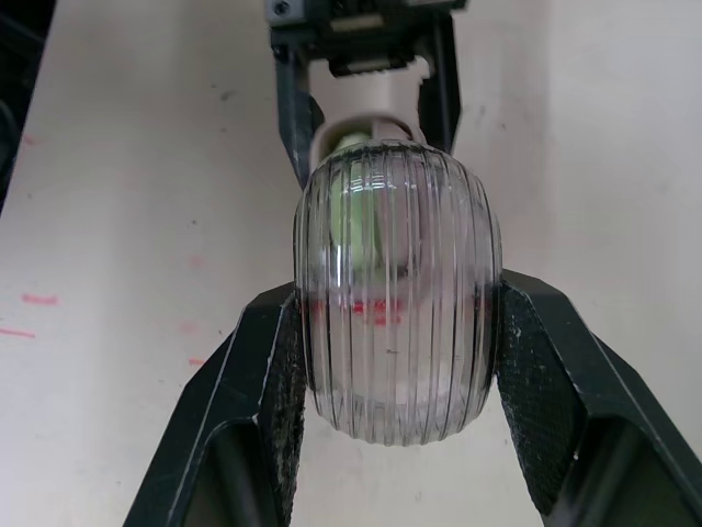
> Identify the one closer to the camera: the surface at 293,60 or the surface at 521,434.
The surface at 521,434.
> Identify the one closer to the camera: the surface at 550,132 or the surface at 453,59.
The surface at 453,59.
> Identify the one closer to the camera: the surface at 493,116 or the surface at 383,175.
The surface at 383,175.
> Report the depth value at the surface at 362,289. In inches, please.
3.2 in.
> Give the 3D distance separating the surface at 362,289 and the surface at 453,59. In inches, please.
4.7 in.
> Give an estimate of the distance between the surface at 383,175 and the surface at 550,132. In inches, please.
6.9 in.
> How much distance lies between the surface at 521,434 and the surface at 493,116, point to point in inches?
7.3 in.
